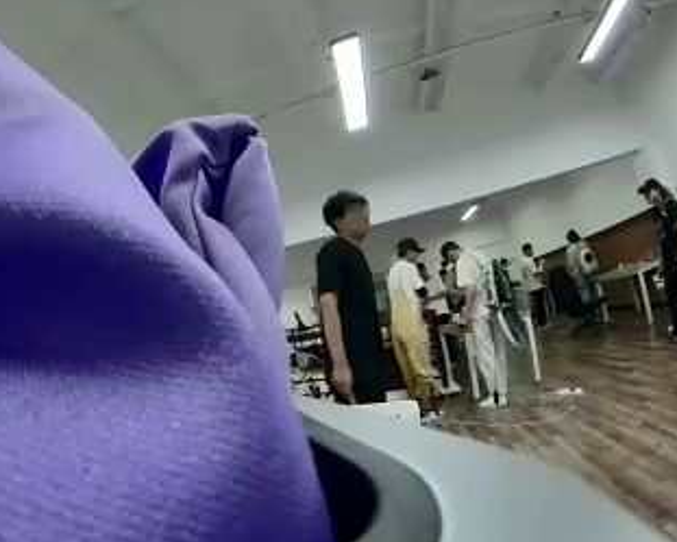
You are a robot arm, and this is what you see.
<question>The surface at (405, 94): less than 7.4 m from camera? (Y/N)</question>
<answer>Y.</answer>
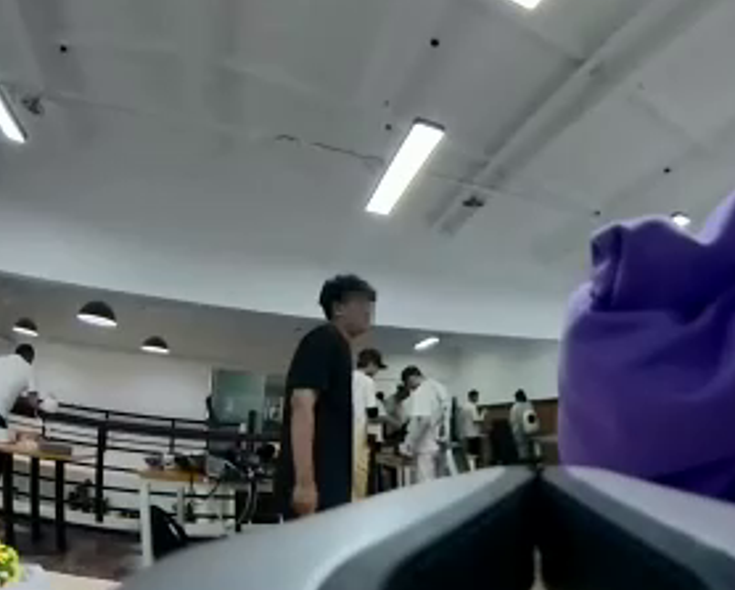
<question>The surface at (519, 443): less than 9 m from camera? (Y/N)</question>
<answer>Y.</answer>
